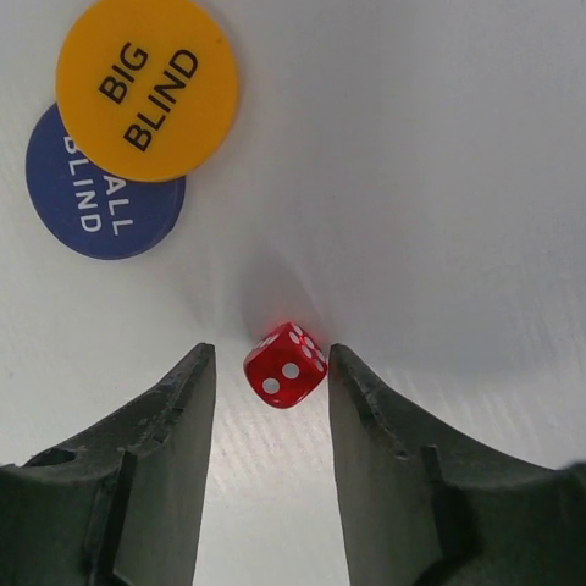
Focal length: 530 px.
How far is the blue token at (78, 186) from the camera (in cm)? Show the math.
True span ~ 4.8 cm
Edges: (25, 156), (165, 236)
Span in the image = sqrt((165 - 25)**2 + (236 - 156)**2) = 161 px
Distance from the camera = focal length * true span / span in the image = 530 * 4.8 / 161 = 15.8 cm
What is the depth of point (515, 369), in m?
0.147
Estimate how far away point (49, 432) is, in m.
0.181
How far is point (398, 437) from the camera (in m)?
0.083
